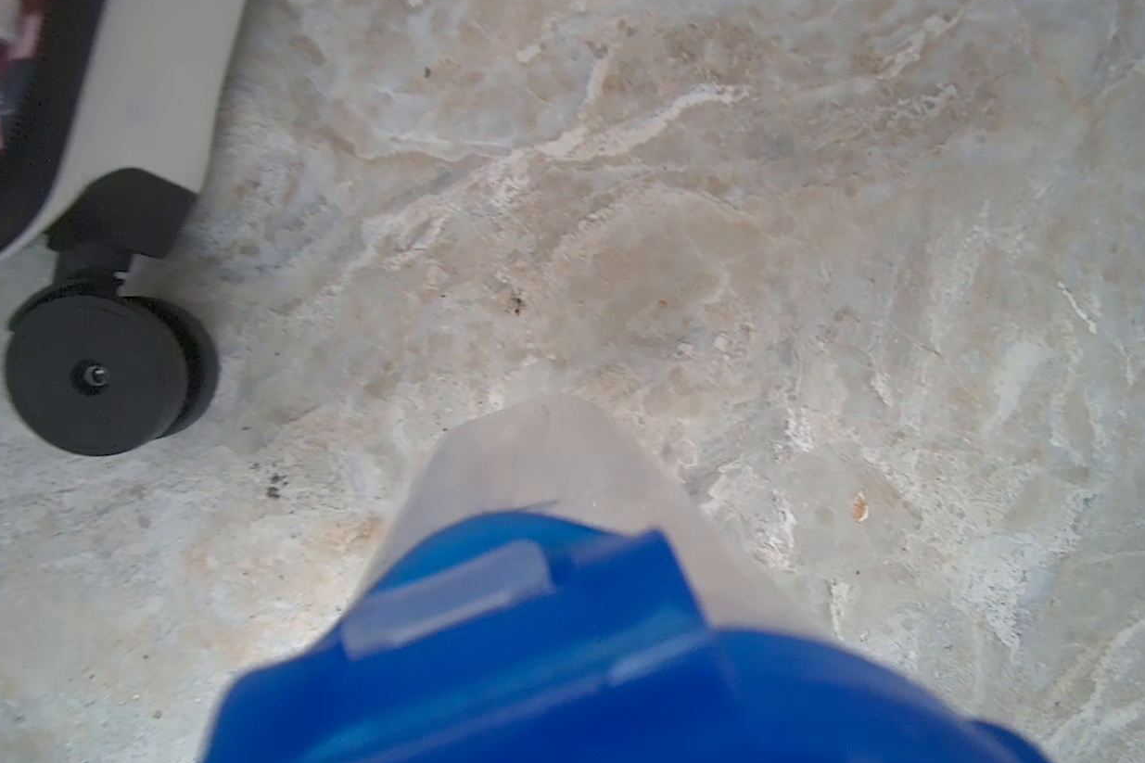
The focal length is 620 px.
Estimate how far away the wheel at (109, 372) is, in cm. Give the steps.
Physical size ≈ 5.7 cm
Edge pixels: (101, 455), (117, 297)
Size in pixels = √((117 - 101)² + (455 - 297)²) = 159 px
Depth = focal length · physical size / size in pixels = 620 · 5.7 / 159 = 22.2 cm
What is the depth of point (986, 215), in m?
0.275
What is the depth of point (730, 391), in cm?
27.8
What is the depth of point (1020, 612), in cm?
28.2
